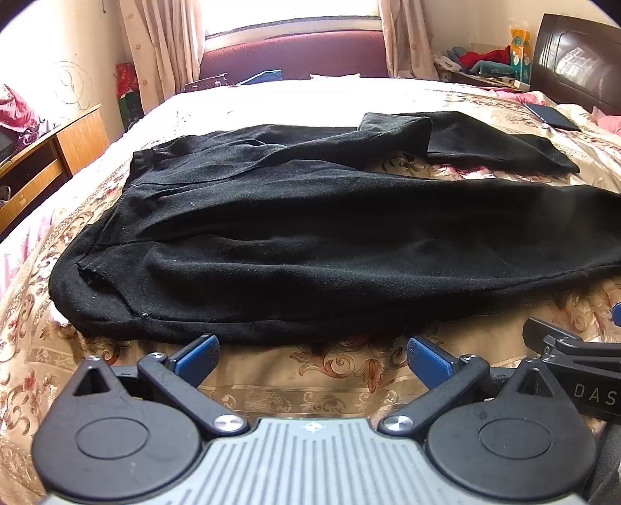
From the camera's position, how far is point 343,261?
227mm

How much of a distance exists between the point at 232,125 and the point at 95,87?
74.97 inches

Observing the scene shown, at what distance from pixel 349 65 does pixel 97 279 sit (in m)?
2.11

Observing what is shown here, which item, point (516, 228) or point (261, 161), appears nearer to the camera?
point (516, 228)

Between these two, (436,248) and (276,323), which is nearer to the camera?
(276,323)

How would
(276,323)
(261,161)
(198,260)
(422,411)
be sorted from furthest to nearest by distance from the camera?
(261,161), (198,260), (276,323), (422,411)

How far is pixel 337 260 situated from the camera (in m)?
0.23

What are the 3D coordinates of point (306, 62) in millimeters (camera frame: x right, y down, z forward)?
(-41, -1456, 1671)

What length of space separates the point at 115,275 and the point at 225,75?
1.94 meters

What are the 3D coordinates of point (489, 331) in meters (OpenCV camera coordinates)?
(0.132, 0.047, 0.182)

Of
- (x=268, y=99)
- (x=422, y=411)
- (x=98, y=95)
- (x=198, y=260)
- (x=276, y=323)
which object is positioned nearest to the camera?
(x=422, y=411)

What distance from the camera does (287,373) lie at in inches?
7.04

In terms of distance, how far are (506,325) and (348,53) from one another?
7.021ft

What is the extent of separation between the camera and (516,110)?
2.054 feet

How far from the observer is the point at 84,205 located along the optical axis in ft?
1.25

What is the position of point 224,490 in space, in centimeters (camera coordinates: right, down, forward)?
(-1.6, 3.9, 3.8)

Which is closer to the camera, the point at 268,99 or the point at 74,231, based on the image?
the point at 74,231

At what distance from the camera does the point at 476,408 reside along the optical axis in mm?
58

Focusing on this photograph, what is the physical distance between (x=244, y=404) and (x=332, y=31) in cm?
235.0

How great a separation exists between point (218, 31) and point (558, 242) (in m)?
2.47

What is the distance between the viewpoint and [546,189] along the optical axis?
9.05 inches

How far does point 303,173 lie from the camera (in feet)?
0.96

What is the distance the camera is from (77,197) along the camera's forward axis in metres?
0.42
